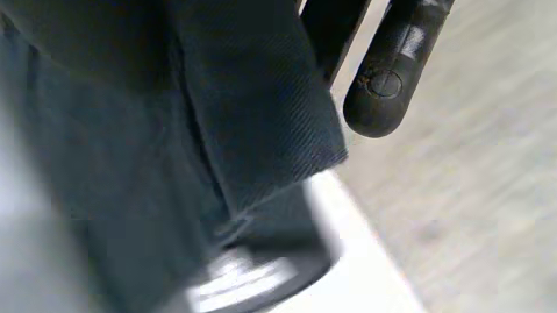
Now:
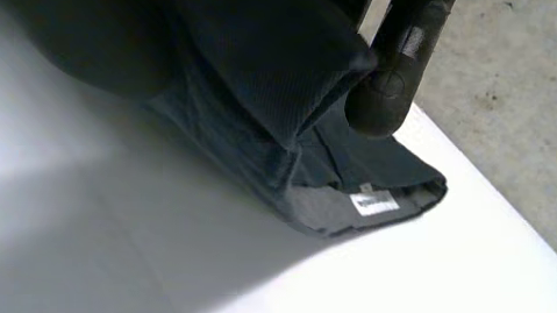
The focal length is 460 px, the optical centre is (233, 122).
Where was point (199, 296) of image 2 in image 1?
out of view
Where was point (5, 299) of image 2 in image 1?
out of view
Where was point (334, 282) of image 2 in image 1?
out of view
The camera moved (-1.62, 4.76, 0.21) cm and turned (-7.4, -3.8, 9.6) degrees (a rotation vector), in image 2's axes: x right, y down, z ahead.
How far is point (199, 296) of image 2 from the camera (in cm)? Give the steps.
Same point in image 1: out of view, so can't triangulate
Depth by eye ≈ 20.2 cm
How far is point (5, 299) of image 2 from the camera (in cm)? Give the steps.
Same point in image 1: out of view, so can't triangulate
Depth by eye ≈ 15.4 cm
